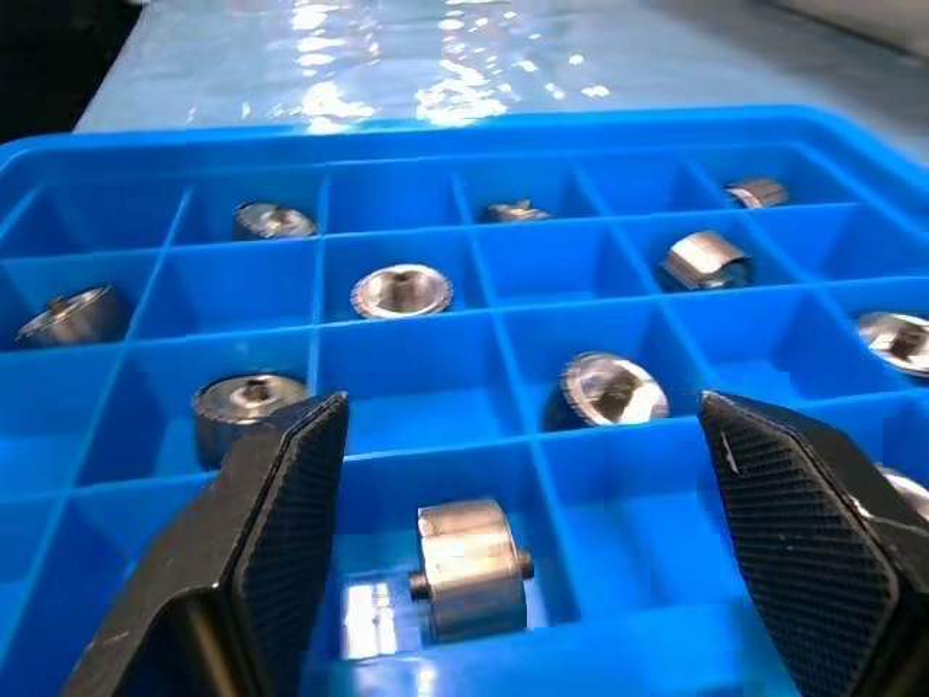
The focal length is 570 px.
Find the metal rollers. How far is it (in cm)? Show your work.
Pixel: (399, 292)
Opposite edges: (352, 291), (452, 291)
Size in the image = 452 - 352 = 100 px
Real size ≈ 3.5 cm
Depth = focal length * real size / size in the image = 570 * 3.5 / 100 = 19.9 cm
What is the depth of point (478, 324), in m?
0.176
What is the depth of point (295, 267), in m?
0.203
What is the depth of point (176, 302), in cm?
19.5
